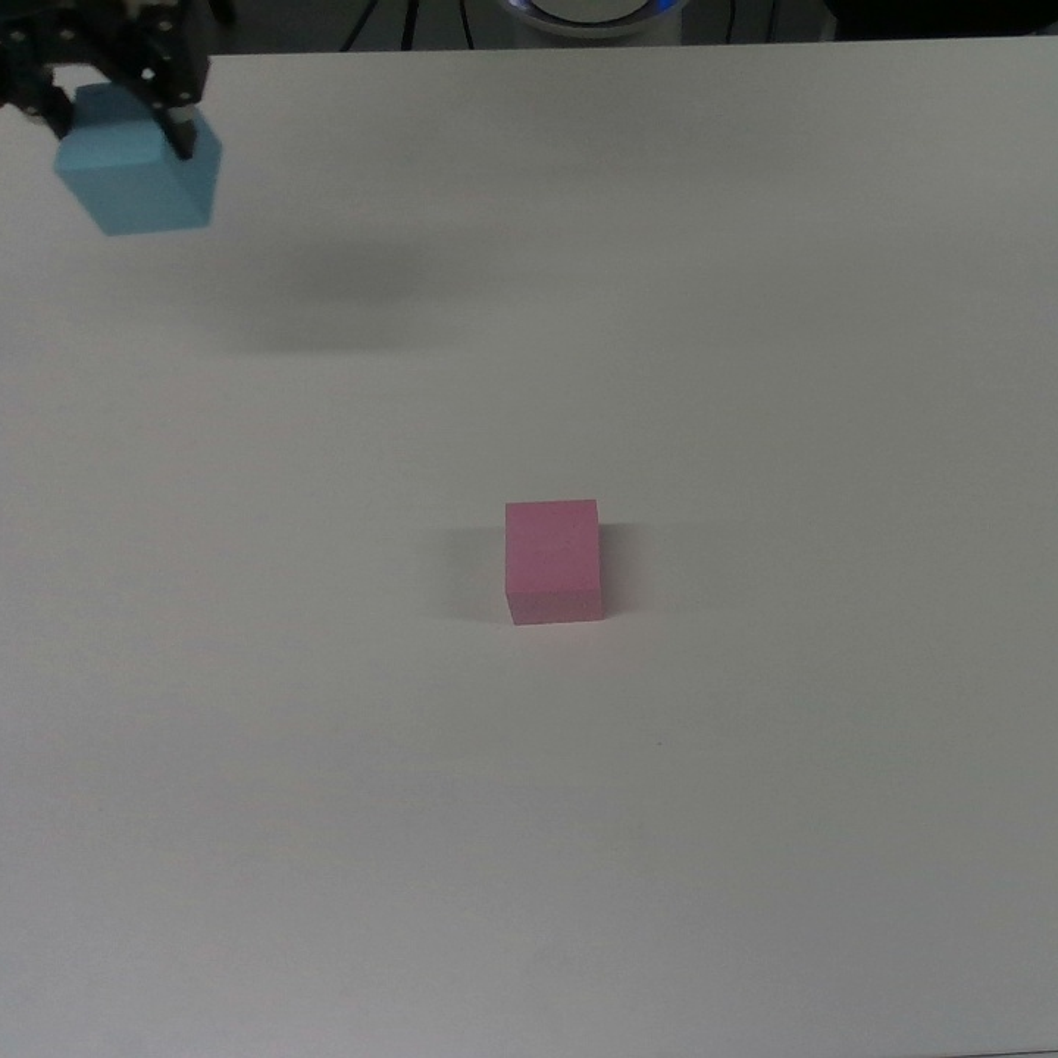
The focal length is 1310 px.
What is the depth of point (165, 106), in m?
0.689
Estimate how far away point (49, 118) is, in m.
0.700
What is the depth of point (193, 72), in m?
0.670
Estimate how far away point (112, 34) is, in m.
0.648
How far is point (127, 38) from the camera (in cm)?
67.7
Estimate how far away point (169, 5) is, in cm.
63.9
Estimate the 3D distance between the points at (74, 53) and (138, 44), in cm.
3.7
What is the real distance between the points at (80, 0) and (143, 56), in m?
0.051
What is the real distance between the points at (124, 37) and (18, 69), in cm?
5.4
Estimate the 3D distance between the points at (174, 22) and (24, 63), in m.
0.087
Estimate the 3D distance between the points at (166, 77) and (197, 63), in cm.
1.7
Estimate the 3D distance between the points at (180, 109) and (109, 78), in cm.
4.2
